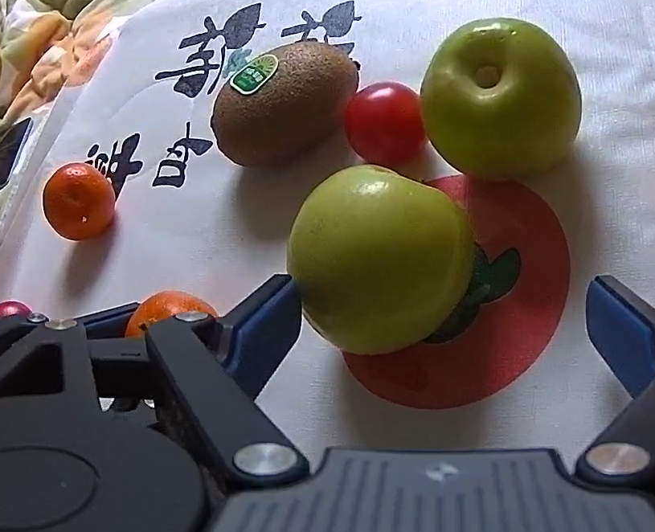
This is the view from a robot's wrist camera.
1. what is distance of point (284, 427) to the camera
About 19 centimetres.
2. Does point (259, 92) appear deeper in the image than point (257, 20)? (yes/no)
No.
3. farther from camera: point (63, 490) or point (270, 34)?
Point (270, 34).
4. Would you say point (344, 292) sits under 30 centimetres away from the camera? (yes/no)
Yes.
